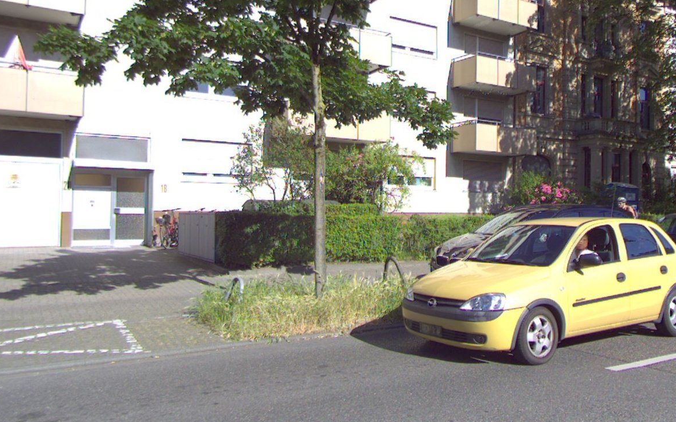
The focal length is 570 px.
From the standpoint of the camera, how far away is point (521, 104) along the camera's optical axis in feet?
87.1

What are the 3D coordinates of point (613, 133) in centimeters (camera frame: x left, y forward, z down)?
(-1354, 2750, -365)

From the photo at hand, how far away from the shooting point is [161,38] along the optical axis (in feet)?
20.2

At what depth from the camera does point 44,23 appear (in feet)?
17.4

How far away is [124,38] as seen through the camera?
598 centimetres

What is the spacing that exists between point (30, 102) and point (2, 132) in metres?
1.86

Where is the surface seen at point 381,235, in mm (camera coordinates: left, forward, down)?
(-1071, 13873, 564)

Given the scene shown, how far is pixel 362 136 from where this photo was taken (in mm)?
19704

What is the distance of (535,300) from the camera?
5604mm

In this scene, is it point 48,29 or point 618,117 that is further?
point 618,117

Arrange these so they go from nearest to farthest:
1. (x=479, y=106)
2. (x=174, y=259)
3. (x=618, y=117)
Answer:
(x=174, y=259) → (x=479, y=106) → (x=618, y=117)

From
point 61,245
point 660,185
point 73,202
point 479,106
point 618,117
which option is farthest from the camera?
point 660,185

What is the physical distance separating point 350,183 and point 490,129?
314 inches

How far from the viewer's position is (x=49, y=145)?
16.8m

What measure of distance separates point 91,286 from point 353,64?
574 centimetres

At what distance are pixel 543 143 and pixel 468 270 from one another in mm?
23101

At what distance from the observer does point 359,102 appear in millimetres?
8549

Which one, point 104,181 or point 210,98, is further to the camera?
point 210,98

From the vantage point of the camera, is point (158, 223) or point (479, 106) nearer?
point (158, 223)

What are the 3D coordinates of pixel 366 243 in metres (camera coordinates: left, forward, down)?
(-0.70, 13.64, 0.75)

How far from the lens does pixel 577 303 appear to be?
588 cm

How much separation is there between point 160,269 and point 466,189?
1631 centimetres

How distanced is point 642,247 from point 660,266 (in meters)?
0.54
